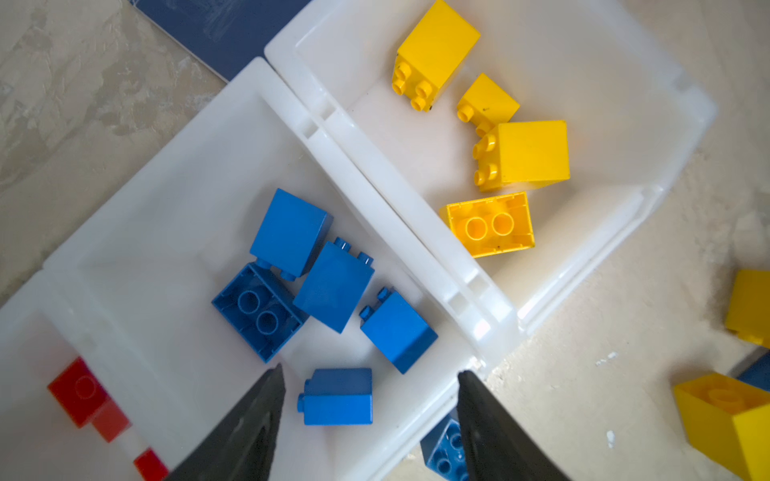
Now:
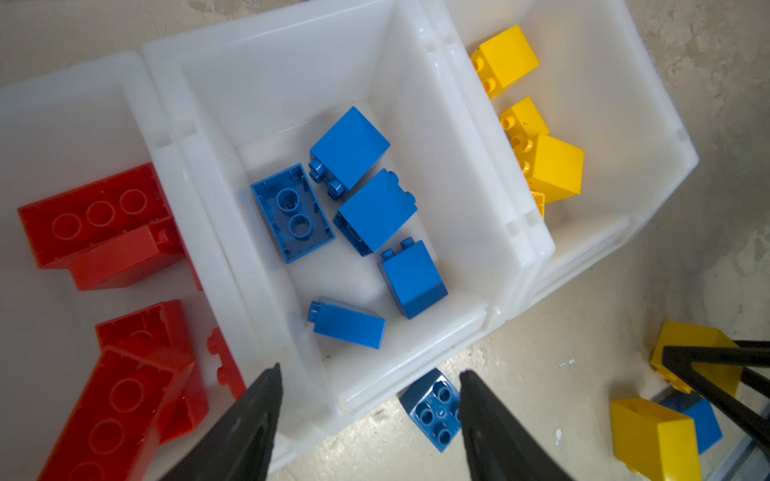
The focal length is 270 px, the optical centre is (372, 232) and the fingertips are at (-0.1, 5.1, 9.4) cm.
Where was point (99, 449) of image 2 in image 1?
out of view
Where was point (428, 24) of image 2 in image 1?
[300, 105]
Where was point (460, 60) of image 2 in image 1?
[347, 131]
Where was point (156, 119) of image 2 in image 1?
[75, 326]
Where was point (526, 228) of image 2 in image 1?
[473, 297]
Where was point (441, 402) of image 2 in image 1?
[455, 449]
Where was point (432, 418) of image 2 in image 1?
[449, 466]
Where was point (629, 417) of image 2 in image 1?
[697, 406]
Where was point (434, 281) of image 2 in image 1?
[419, 328]
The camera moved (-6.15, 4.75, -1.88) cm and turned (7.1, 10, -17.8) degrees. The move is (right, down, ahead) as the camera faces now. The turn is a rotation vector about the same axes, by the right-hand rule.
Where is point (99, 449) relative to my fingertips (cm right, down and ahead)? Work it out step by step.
Same point in image 1: out of view, so can't triangulate
Depth by eye ≈ 11.2 cm
Right of the camera ≈ -11.3 cm
Down from the camera ≈ 8.5 cm
Offset = (right, down, depth) - fingertips = (-11.3, 8.5, 11.2) - (-0.1, 5.1, 9.4) = (-11.2, 3.4, 1.8) cm
Would the fingertips close on that exact spot? no
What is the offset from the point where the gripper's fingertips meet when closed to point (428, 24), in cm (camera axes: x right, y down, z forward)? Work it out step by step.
Same point in image 1: (300, 105)
Lens distortion: small
With the camera's turn undone = (300, 105) rotated by (-7.1, -10, 17.8) degrees = (291, 116)
Shift in x = 291 - 428 = -137 px
Pixels from centre = 291 - 372 = -81 px
Depth = (focal length * move right - pixels from centre * move ahead) / shift = (270 * (-6.15) - (-81) * (-1.88)) / (-137) = (-1660.5 - 152.28) / (-137) = -1812.78 / (-137) = 13.2 cm
Right of the camera ≈ 2.8 cm
Down from the camera ≈ -9.5 cm
Offset = (right, down, depth) - fingertips = (2.8, -9.5, 13.2) - (-0.1, 5.1, 9.4) = (2.9, -14.6, 3.8) cm
Would the fingertips close on that exact spot? no
